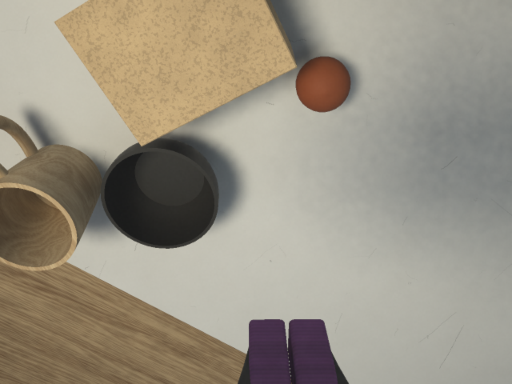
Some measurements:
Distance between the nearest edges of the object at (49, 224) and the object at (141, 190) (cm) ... 1.2
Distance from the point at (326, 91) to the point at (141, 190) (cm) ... 18.2
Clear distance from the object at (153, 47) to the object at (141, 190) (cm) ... 0.9
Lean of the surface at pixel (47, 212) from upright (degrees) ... 6
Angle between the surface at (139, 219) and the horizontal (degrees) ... 75
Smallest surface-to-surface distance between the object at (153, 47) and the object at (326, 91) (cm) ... 1.3
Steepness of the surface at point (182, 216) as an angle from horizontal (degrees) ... 61
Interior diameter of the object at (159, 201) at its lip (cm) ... 8.5
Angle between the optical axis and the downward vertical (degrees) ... 30
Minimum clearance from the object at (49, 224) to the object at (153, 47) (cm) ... 7.1
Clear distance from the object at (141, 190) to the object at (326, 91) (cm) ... 8.5
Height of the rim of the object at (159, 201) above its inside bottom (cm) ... 4.2
